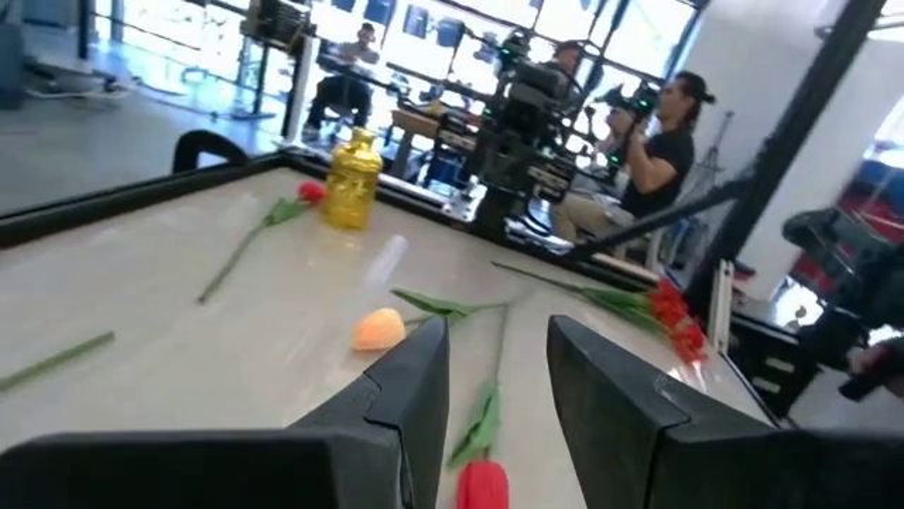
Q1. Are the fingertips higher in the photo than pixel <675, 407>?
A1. Yes.

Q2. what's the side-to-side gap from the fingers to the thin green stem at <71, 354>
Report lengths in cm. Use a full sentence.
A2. The arm's lateral step to align the jaws with the thin green stem at <71, 354> is 25.5 centimeters left.

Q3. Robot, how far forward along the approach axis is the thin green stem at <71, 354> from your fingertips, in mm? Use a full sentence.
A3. Counting only the direction the gripper points, the thin green stem at <71, 354> is ahead of the jaw tips by 151 millimeters.

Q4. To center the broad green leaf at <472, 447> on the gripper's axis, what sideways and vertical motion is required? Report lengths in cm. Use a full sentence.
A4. Aligning the claw with the broad green leaf at <472, 447> in the tool frame takes 0.1 centimeters right and 18.2 centimeters down.

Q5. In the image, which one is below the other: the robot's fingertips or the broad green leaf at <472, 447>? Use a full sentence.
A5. The broad green leaf at <472, 447> appears below the robot's fingertips in the image.

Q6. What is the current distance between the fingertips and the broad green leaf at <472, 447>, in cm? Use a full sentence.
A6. The distance from the fingertips to the broad green leaf at <472, 447> is 24.4 centimeters.

